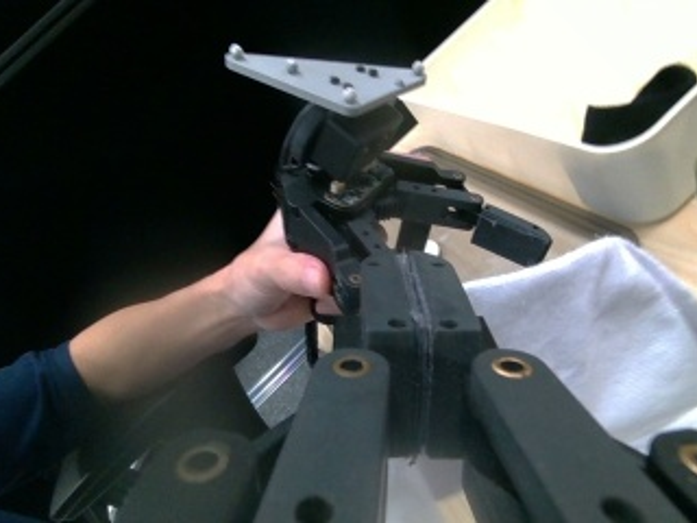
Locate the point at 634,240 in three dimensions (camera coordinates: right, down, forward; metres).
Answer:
(0.185, -0.013, 0.299)

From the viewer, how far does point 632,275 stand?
6.27 inches

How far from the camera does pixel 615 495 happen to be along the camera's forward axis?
48 mm

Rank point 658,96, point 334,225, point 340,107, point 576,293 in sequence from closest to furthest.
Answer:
1. point 576,293
2. point 340,107
3. point 334,225
4. point 658,96

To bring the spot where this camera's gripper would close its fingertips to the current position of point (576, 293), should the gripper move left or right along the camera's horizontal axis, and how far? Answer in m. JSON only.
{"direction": "right", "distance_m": 0.066}

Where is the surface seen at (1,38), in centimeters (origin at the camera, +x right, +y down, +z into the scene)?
(-69.8, -44.9, 96.0)

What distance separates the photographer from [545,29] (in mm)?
485

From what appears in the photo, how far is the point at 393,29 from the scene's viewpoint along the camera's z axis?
127.8cm

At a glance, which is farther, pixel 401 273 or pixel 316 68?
pixel 316 68

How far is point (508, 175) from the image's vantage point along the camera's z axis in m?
0.41

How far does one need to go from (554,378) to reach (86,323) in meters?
1.42

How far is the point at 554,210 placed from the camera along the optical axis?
357mm

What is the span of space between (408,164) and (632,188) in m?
0.14

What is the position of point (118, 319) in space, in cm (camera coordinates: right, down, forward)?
(-20.0, 5.0, 41.6)

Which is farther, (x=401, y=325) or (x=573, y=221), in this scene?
(x=573, y=221)

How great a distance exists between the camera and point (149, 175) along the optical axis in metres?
1.19

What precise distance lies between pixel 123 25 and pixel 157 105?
17.8cm

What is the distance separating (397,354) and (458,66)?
0.48 metres

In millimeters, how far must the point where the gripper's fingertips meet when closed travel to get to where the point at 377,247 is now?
116

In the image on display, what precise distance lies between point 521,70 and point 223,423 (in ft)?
1.60

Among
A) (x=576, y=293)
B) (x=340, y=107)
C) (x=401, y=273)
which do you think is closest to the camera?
(x=401, y=273)

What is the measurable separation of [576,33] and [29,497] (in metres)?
0.69

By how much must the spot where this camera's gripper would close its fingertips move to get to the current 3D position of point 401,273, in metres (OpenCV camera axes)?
(0.001, -0.003, -0.001)

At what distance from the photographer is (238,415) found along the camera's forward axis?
1.645ft

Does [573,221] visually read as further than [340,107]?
Yes

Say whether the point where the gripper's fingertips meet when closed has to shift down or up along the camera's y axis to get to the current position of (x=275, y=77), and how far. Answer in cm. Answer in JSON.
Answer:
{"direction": "up", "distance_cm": 8.7}

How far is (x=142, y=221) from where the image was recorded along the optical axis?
1.23m
